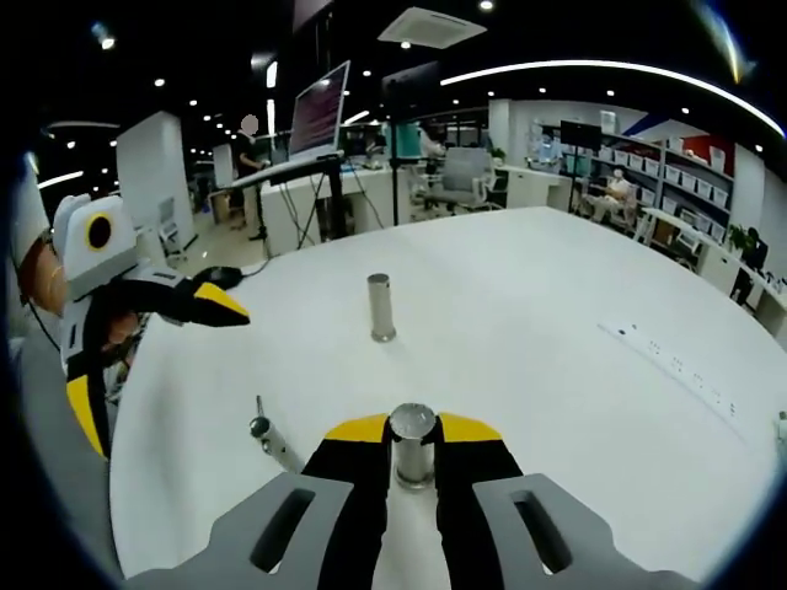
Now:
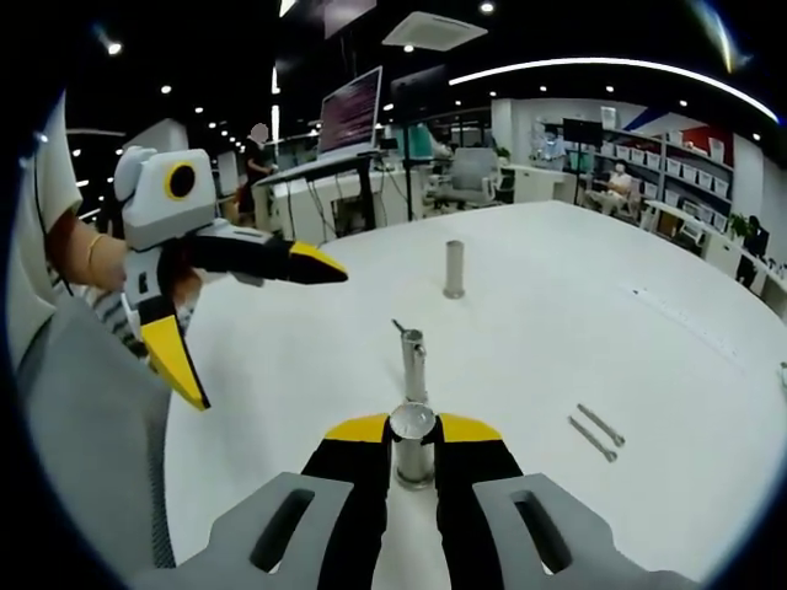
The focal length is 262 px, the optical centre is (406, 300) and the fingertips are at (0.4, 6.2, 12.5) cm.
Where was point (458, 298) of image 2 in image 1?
[387, 341]
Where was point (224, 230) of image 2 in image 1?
[146, 271]
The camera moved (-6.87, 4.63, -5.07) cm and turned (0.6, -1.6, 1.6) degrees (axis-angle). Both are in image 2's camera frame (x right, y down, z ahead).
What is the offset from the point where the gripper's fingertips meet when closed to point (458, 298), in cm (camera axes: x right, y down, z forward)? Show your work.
Match in image 1: (387, 341)
Lens distortion: small
Without the rotation = (387, 341) rotated by (-0.6, 1.6, -1.6) degrees = (396, 344)
Disparity in x = 396 - 458 = -62 px
Pixels from centre = 396 - 406 = -10 px
Depth = (focal length × move right - pixels from centre × move ahead) / disparity = (262 × (-6.87) - (-10) × (-5.07)) / (-62) = (-1799.94 - 50.7) / (-62) = -1850.64 / (-62) = 29.8 cm
Right of the camera = (x - centre x) × depth / focal length = (458 - 406) × 29.8 / 262 = 5.9 cm
Down from the camera = (y - centre y) × depth / focal length = (298 - 300) × 29.8 / 262 = -0.2 cm
Offset = (right, down, depth) - fingertips = (5.9, -0.2, 29.8) - (0.4, 6.2, 12.5) = (5.5, -6.4, 17.3) cm
Would closing now pinch that exact spot? no
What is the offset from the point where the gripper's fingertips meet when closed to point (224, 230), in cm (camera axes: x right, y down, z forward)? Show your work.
Match in image 1: (146, 271)
Lens distortion: too large to triangulate
Estimated depth ≈ 16.7 cm
Right of the camera ≈ -14.6 cm
Down from the camera ≈ -5.6 cm
Offset = (right, down, depth) - fingertips = (-14.6, -5.6, 16.7) - (0.4, 6.2, 12.5) = (-15.0, -11.8, 4.2) cm
Would closing now pinch that exact spot? no
